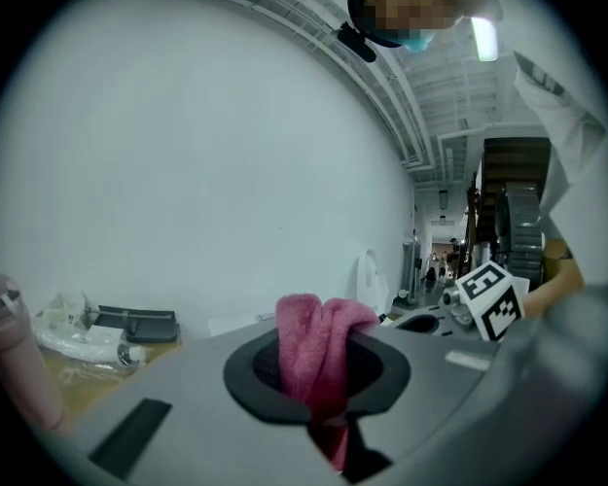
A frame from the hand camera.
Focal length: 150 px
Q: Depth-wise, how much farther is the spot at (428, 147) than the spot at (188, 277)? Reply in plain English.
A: by 110.3 cm
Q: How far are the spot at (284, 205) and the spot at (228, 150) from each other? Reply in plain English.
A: Roughly 33.7 cm in a straight line.
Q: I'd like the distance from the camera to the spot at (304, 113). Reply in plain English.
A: Roughly 70.9 cm.
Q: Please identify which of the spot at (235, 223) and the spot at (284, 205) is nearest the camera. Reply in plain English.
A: It's the spot at (235, 223).
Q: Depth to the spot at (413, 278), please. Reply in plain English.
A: About 185.4 cm from the camera.
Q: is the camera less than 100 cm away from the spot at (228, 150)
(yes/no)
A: yes
